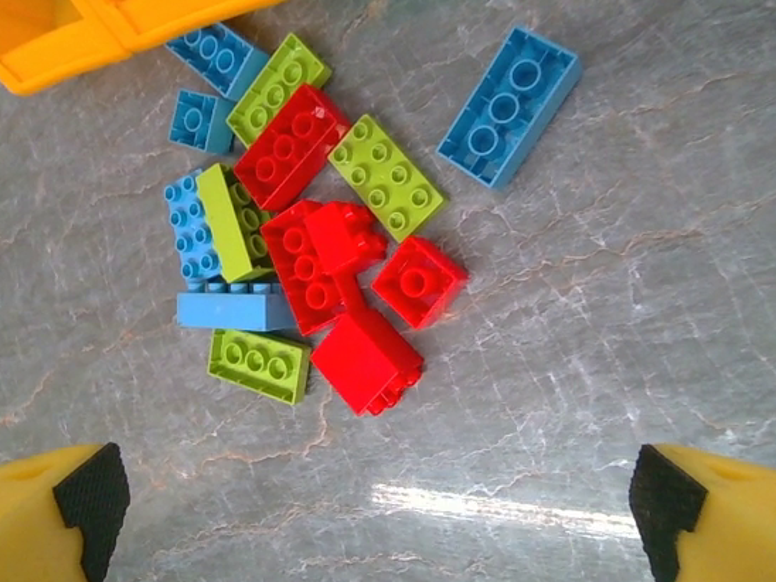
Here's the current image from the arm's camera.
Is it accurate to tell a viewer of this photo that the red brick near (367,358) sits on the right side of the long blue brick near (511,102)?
no
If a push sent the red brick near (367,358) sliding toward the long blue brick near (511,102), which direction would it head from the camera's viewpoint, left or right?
right
